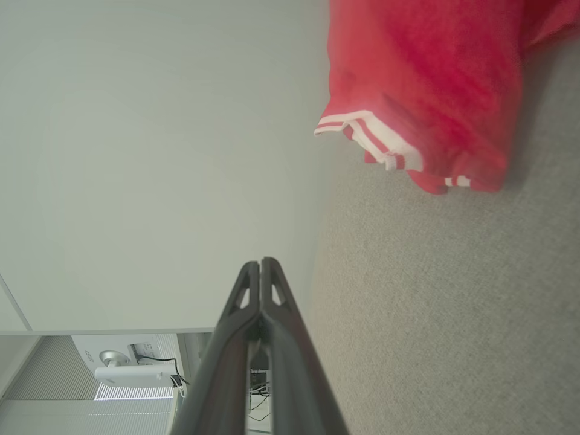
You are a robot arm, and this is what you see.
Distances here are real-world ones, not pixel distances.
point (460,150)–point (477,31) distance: 50 mm
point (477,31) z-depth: 131 mm
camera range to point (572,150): 126 mm
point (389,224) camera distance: 253 mm
